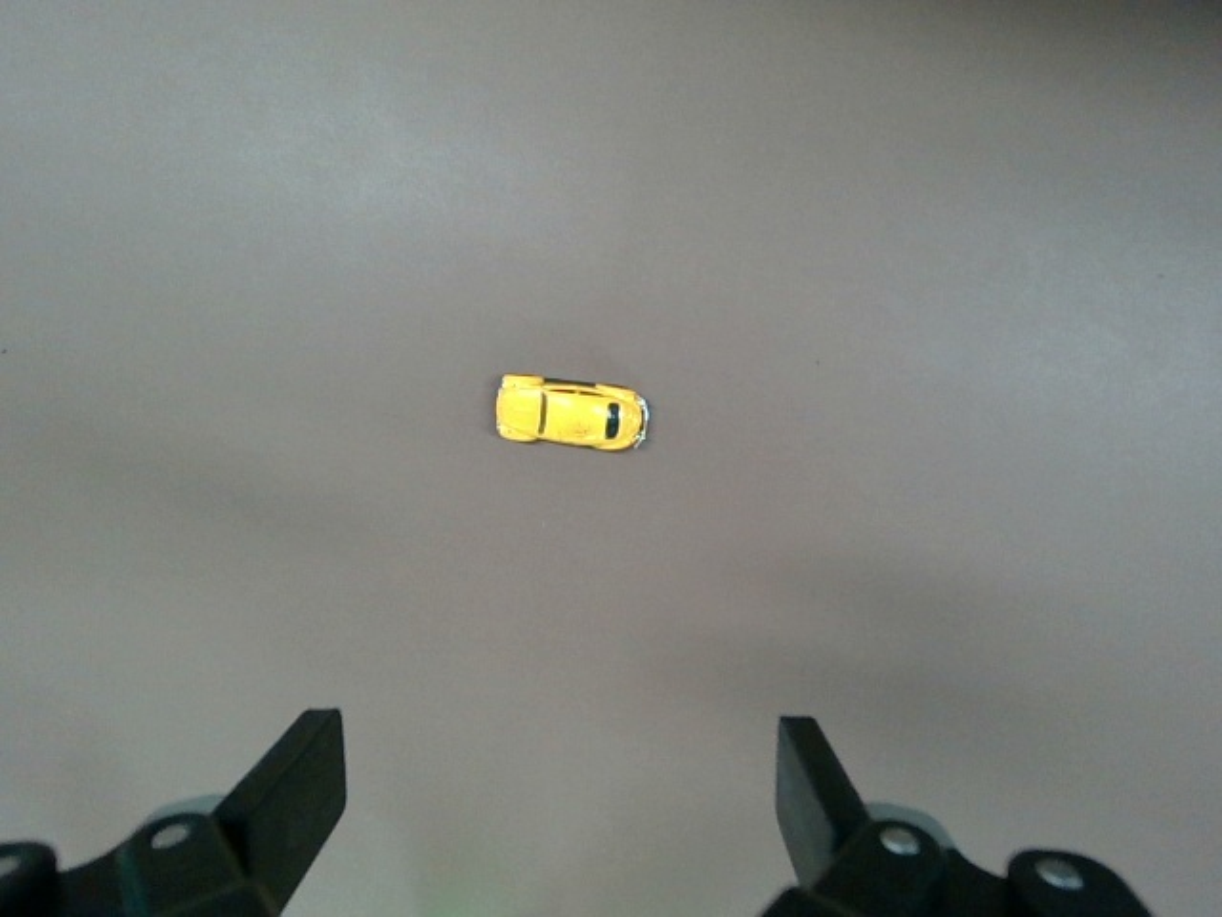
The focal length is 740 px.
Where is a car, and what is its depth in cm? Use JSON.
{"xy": [592, 415], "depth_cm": 51.6}
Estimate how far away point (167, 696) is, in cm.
61.7
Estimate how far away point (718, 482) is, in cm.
55.9
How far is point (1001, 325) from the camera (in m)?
0.527
